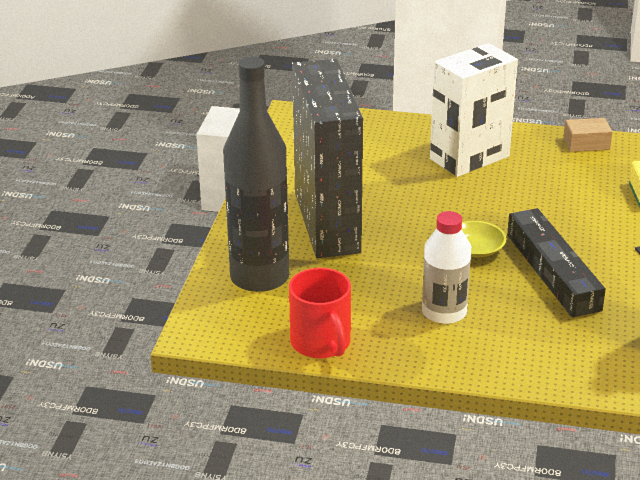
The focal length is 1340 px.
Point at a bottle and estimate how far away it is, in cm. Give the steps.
Pixel: (446, 270)
Endpoints: (424, 265), (469, 268)
Size in the image = √((469 − 424)² + (268 − 265)²) = 45 px
Real size ≈ 5.3 cm
Depth = focal length × real size / size in the image = 1340 × 5.3 / 45 = 157.8 cm
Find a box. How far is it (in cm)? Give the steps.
Pixel: (328, 157)
Endpoints: (326, 60), (330, 256)
Size in the image = √((330 − 326)² + (256 − 60)²) = 196 px
Real size ≈ 25.7 cm
Depth = focal length × real size / size in the image = 1340 × 25.7 / 196 = 175.7 cm
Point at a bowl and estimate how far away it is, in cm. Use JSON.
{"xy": [483, 237], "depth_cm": 177.3}
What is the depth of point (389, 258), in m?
1.742
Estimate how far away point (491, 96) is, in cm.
186.7
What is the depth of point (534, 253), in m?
1.708
